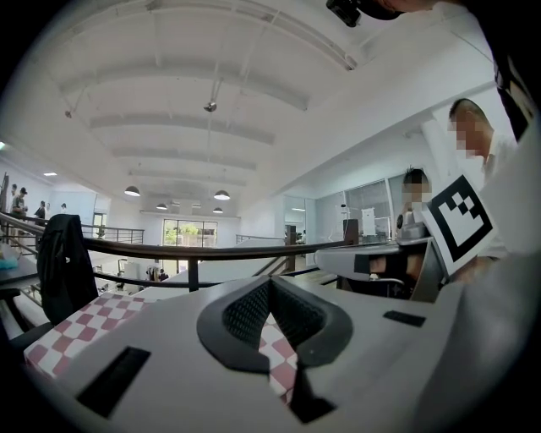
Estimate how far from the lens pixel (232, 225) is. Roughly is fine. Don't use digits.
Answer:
six hundred seventeen centimetres
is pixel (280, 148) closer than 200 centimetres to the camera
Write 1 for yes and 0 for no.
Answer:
0
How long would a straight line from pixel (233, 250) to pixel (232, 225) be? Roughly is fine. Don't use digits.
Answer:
five hundred sixty-eight centimetres
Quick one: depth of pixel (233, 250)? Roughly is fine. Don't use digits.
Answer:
seventy-six centimetres
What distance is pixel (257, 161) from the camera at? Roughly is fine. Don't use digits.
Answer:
four hundred twenty-six centimetres
